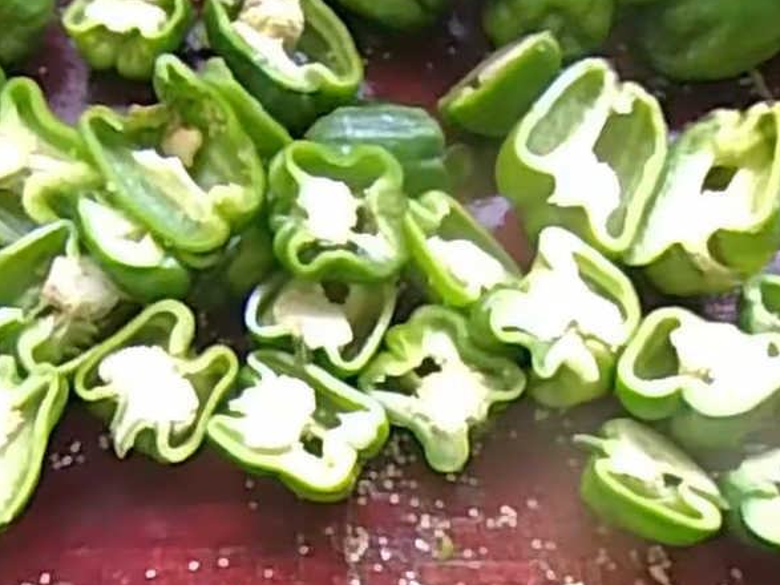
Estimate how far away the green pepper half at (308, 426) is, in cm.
55.1
